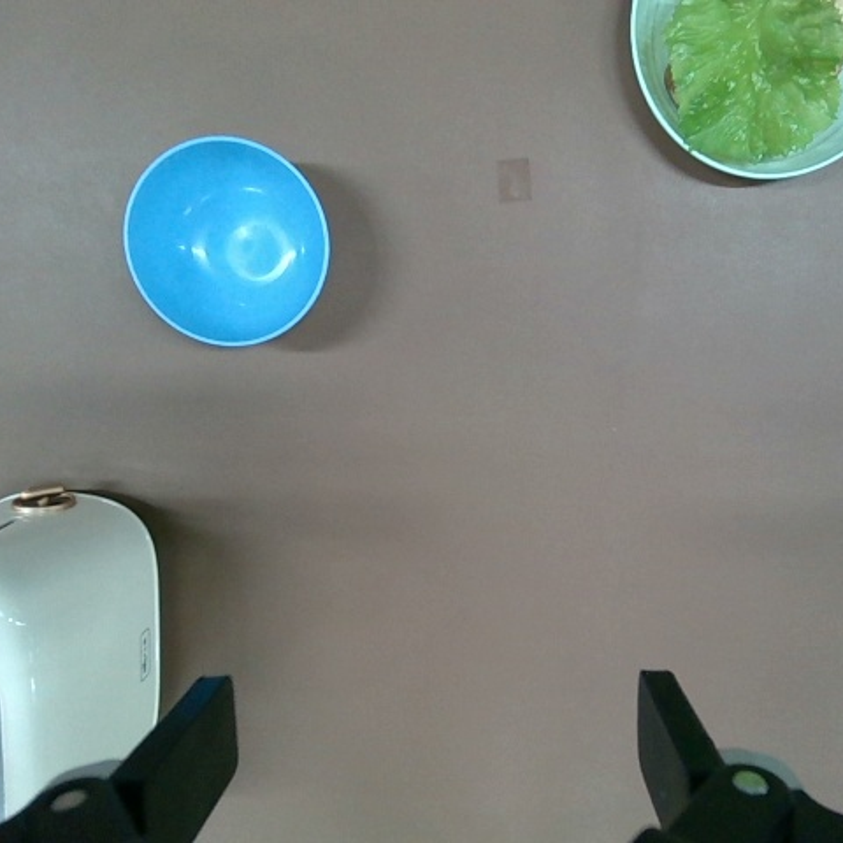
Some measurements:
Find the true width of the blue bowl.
approximately 13 cm

